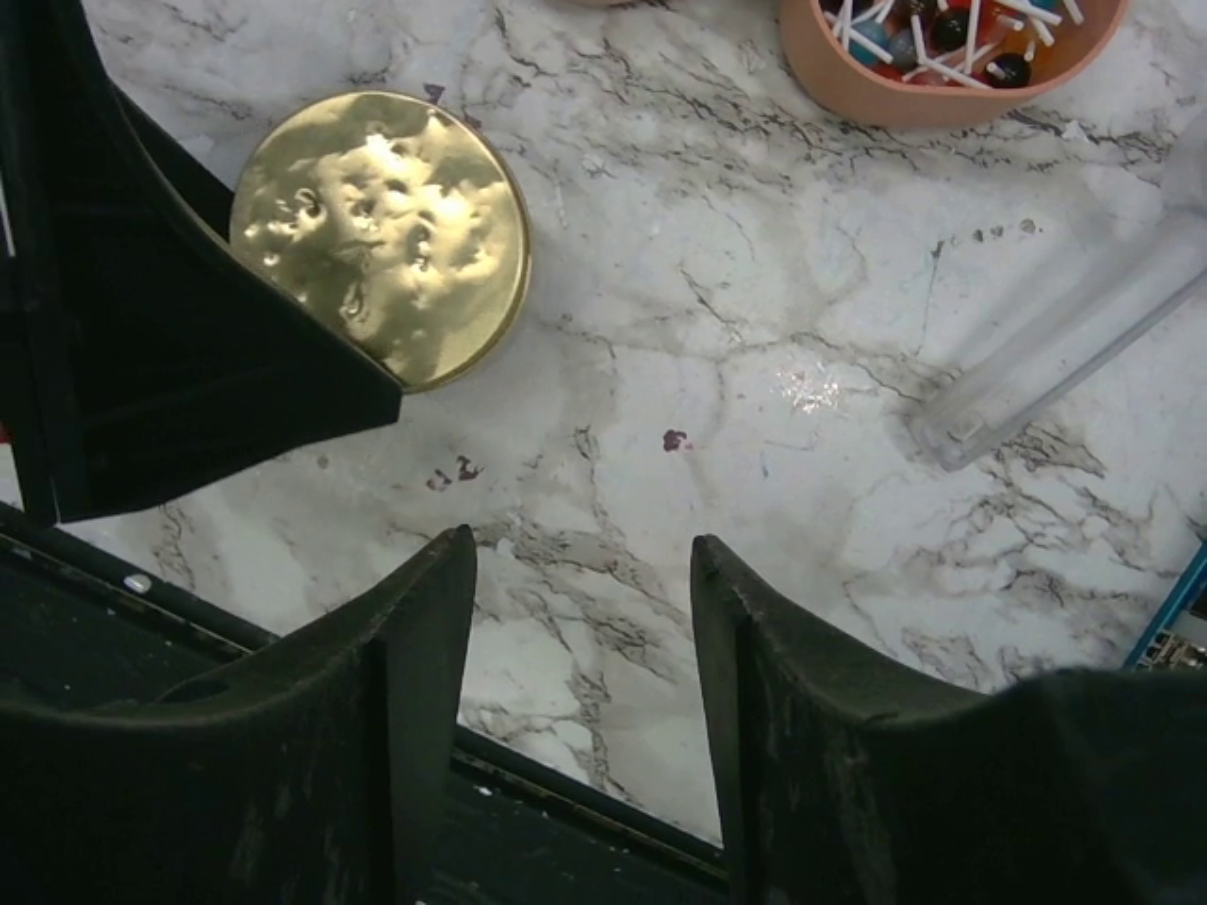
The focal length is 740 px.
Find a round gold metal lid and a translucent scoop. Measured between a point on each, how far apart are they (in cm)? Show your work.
Round gold metal lid: pixel (380, 208), depth ~ 20.5 cm
Translucent scoop: pixel (1145, 278), depth ~ 27.5 cm
Difference across the image ~ 26.6 cm
Depth difference = 27.5 - 20.5 = 7.0 cm
Straight-line distance = sqrt(difference across the image**2 + depth difference**2) = sqrt(26.6**2 + 7.0**2) = 27.5 cm
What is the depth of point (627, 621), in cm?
29.2
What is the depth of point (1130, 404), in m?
0.29
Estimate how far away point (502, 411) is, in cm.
28.0
